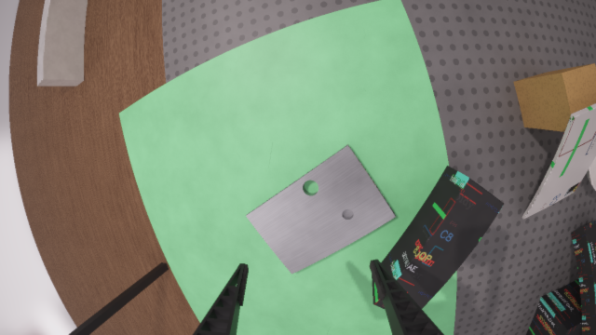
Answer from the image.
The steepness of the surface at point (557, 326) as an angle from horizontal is 90°.
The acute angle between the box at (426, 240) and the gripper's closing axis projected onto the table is 62°.
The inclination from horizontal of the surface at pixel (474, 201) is 0°.
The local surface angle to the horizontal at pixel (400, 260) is 90°.
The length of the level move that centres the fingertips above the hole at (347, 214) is 0.021 metres.
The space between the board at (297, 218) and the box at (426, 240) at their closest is 0.021 metres.
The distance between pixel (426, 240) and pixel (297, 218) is 0.133 metres.
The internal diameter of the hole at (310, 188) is 0.017 metres.
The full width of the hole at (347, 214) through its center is 0.012 metres.
